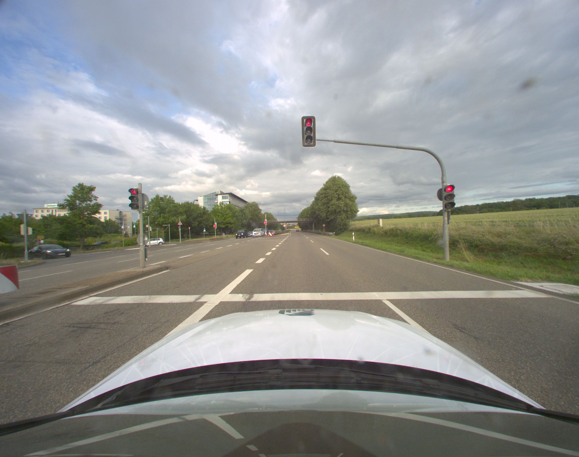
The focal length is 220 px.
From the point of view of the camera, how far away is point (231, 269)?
8336 millimetres

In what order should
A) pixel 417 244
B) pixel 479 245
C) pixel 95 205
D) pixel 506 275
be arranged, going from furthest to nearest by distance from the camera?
pixel 95 205, pixel 417 244, pixel 479 245, pixel 506 275

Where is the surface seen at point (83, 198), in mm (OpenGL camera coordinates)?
(-40145, 5457, -41356)

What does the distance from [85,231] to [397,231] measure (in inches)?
2109

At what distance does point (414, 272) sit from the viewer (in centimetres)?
723

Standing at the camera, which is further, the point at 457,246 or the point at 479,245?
the point at 457,246

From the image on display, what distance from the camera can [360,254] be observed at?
40.9 ft

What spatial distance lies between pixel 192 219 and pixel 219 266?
55.0 metres

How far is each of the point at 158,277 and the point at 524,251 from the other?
14864 mm

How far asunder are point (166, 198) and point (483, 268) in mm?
58515

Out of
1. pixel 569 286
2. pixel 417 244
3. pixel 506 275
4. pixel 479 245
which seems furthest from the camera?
pixel 417 244

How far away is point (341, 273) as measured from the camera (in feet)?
23.9

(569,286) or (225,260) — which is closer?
(569,286)

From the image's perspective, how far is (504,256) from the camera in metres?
10.1

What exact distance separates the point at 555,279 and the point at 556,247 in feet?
12.6

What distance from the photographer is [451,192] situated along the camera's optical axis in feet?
32.2

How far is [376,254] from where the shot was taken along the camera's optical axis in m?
12.0

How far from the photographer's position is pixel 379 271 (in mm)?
7562

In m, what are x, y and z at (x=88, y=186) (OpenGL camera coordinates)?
(-40.16, 7.83, -42.42)

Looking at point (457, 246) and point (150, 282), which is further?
point (457, 246)

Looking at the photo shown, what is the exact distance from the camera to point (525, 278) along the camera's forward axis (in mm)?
6265

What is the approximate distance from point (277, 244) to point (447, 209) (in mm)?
14847

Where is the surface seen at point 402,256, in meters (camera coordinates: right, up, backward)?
(5.67, -1.49, -11.31)
